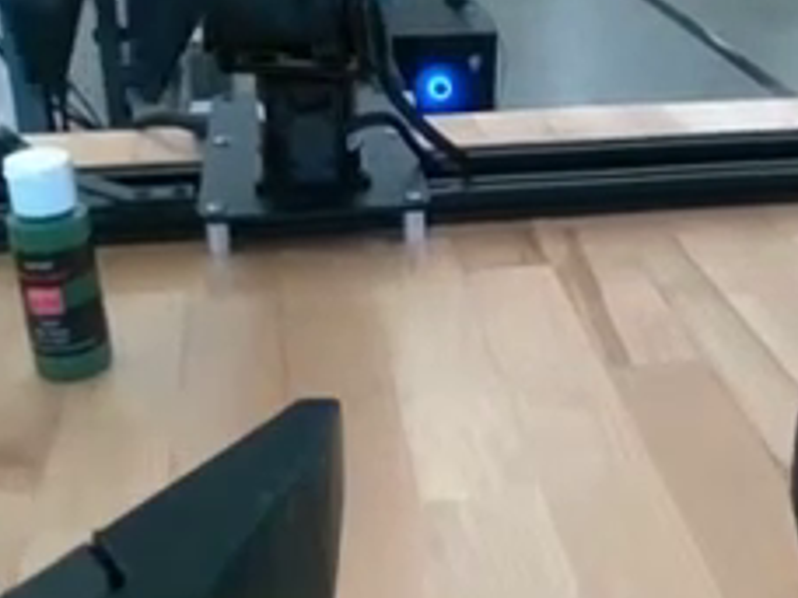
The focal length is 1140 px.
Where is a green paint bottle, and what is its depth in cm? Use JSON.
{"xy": [47, 229], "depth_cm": 47.1}
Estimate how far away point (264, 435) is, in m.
0.095
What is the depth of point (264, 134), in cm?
63.2
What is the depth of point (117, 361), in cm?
51.6
